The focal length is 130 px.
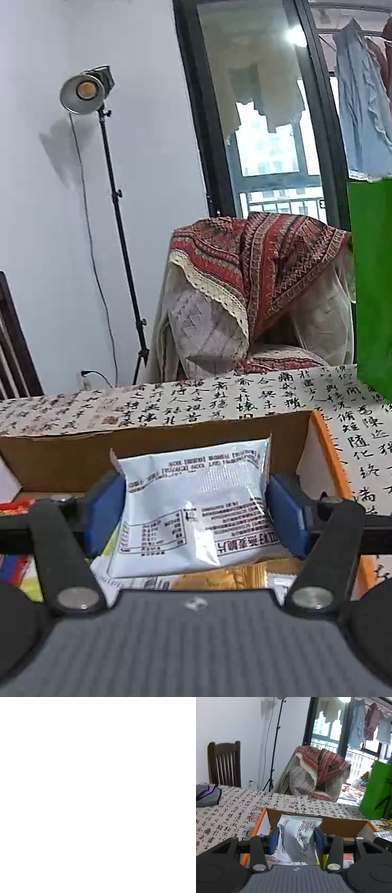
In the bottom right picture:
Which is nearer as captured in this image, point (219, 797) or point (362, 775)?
point (219, 797)

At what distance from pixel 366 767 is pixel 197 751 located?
4.008 metres

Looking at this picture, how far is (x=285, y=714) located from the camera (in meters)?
1.420

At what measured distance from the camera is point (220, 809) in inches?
15.95

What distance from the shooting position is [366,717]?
2.013 metres

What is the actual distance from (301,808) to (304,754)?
27.55 inches

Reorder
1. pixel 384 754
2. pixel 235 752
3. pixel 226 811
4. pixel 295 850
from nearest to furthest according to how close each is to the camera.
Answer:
pixel 295 850, pixel 226 811, pixel 235 752, pixel 384 754

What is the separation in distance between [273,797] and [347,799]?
2496 mm

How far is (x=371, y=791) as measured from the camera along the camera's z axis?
1.657 ft

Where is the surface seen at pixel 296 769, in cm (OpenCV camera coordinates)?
(2.4, -21.7, 107.4)

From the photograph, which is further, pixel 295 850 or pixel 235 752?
pixel 235 752

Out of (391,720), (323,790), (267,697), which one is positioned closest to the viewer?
(323,790)

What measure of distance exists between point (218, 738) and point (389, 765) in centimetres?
98.3

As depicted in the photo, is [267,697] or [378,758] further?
[378,758]

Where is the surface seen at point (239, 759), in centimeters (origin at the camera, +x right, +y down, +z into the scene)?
(-46.9, -30.2, 99.9)

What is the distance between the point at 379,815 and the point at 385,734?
278.0cm

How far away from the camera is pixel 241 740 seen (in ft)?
3.478

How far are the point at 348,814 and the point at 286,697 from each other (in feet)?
4.719

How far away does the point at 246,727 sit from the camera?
3.554 feet

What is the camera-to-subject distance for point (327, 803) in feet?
1.963

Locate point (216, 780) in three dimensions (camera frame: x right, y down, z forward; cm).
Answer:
(-50.0, -10.0, 71.3)

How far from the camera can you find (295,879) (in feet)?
0.162

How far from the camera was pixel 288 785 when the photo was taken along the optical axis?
110.4 centimetres
